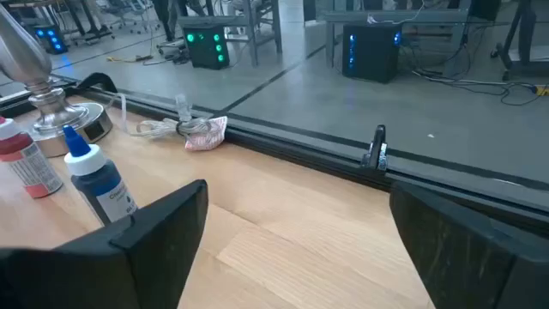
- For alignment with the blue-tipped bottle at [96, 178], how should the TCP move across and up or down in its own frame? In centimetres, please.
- left: 16.2 cm / down: 4.5 cm
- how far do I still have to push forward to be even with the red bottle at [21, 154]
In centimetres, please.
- approximately 20.1 cm
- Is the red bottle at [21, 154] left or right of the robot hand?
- left
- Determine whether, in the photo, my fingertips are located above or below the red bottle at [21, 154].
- below
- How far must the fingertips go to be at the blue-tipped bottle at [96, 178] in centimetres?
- approximately 20.4 cm
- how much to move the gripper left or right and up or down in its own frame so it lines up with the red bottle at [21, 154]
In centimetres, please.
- left: 30.3 cm / down: 5.4 cm
